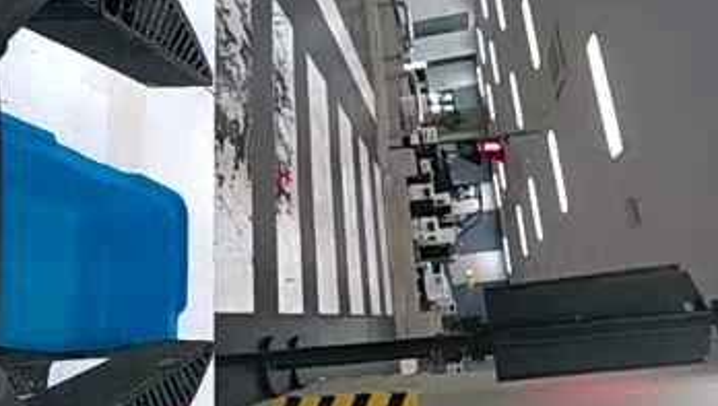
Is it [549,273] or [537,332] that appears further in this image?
[549,273]

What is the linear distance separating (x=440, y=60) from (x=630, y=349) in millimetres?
9978

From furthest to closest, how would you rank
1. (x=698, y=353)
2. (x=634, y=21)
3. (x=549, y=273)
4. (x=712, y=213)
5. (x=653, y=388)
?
(x=549, y=273)
(x=634, y=21)
(x=712, y=213)
(x=653, y=388)
(x=698, y=353)

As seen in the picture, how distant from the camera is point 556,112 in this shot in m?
6.296

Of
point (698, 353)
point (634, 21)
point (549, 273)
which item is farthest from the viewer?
point (549, 273)

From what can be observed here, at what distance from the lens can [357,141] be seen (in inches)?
222.16

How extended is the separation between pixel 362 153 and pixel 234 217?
3.662 meters

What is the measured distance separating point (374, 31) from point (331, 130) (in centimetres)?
403.6

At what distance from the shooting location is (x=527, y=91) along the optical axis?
7799 millimetres

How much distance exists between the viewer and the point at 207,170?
689mm

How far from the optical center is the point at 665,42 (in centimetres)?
313.3

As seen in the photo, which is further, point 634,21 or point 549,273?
point 549,273

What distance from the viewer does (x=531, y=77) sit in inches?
292.97

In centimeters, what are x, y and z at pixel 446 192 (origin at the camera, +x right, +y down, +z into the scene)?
(204.1, -23.6, 1035.4)

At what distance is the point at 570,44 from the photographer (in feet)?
17.348

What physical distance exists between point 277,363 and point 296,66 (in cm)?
256.7

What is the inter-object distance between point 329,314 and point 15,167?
3.402 m

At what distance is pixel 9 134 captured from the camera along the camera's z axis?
1.016 feet

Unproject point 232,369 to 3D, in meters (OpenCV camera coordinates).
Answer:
(-0.594, 0.786, 2.107)

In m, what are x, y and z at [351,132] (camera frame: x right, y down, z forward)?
(-0.081, -0.830, 5.337)

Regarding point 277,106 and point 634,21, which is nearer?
point 277,106

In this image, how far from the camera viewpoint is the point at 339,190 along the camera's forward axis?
14.486 feet

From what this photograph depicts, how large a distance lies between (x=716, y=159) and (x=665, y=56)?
3.062 ft
